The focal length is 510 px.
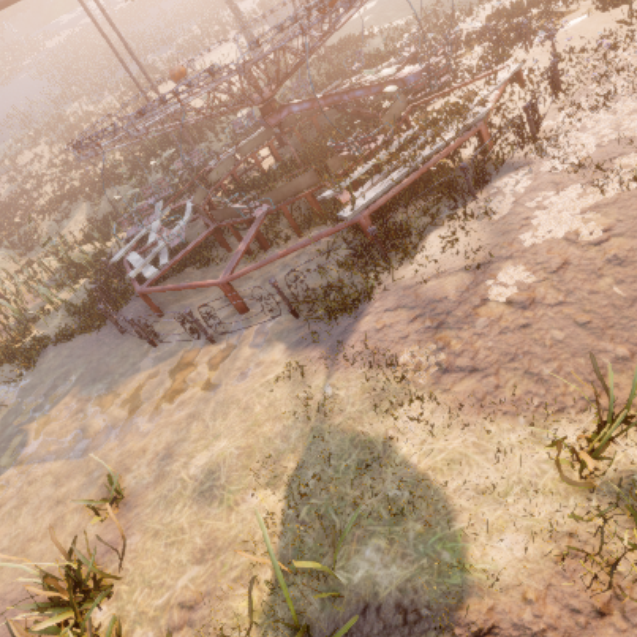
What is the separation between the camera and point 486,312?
6.90 m

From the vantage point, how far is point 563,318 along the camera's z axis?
20.3ft

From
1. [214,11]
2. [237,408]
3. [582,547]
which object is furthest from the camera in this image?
[214,11]

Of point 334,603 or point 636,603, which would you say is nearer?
point 636,603

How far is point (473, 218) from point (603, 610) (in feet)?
20.2

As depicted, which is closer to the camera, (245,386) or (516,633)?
(516,633)

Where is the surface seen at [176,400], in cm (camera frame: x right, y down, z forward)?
(-264, 151, 951)

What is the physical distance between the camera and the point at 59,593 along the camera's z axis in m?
6.03

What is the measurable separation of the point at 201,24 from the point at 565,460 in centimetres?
5215

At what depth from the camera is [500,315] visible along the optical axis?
6711 mm

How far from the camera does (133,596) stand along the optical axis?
632cm

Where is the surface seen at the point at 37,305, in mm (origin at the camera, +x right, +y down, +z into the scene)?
(-10813, -523, 19645)

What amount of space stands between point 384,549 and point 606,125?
8.13 metres

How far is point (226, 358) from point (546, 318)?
5821mm

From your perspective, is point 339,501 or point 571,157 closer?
point 339,501

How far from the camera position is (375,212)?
33.8 ft

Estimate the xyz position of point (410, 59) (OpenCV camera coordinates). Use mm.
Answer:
(3115, -8778, 16791)

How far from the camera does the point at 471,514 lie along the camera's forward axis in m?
4.96

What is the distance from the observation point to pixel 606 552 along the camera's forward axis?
4376mm

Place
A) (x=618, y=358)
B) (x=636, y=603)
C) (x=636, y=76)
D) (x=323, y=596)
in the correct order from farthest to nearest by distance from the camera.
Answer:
(x=636, y=76), (x=618, y=358), (x=323, y=596), (x=636, y=603)

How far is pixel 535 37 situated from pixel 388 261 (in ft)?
31.8

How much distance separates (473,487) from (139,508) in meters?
4.87

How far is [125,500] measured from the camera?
781 centimetres
